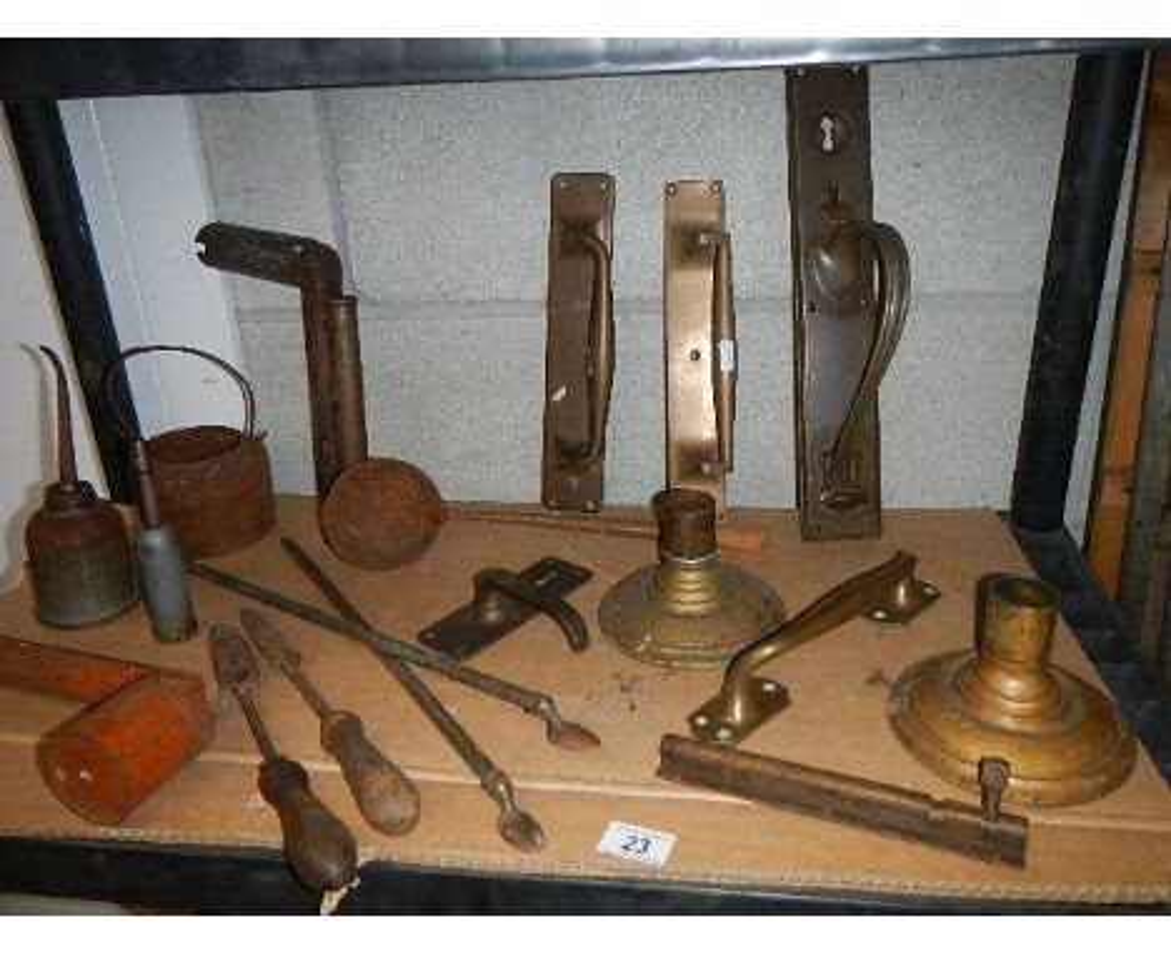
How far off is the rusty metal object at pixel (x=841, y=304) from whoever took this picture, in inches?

About 50.1 in from the camera.

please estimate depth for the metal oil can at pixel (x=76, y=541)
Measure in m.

Somewhere near 1.192 m.

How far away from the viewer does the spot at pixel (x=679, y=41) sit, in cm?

It's 92.8 cm away.

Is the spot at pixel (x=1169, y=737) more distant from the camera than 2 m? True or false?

False

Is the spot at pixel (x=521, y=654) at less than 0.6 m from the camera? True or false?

False

